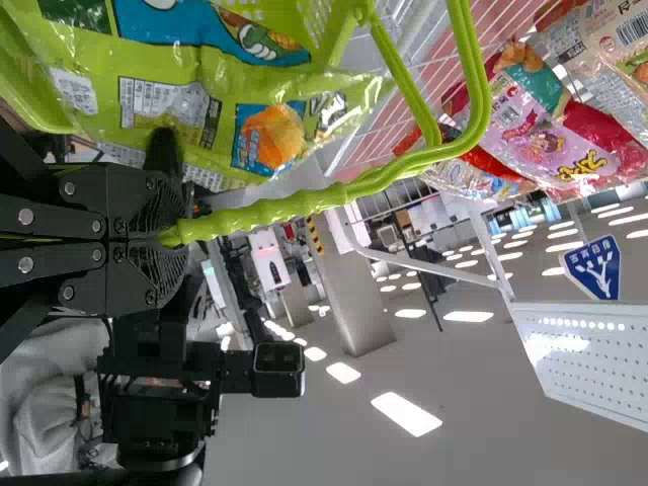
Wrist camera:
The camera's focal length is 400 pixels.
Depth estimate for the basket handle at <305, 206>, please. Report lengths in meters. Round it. Somewhere near 0.18 meters.
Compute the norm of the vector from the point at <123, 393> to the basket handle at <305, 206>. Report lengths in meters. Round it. That's roughly 0.20 meters.
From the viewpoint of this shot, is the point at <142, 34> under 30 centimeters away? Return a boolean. True
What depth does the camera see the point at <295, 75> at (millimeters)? About 209 millimeters from the camera.
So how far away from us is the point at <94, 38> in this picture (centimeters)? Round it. About 17 centimeters from the camera.
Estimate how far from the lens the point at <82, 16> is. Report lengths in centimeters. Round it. 17 centimeters or so.
